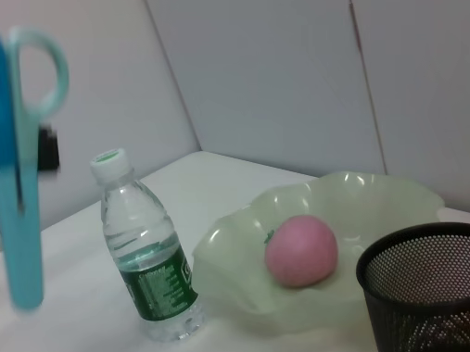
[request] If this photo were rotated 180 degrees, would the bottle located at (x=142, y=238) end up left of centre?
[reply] no
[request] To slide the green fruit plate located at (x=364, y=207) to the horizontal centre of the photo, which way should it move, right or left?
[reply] left
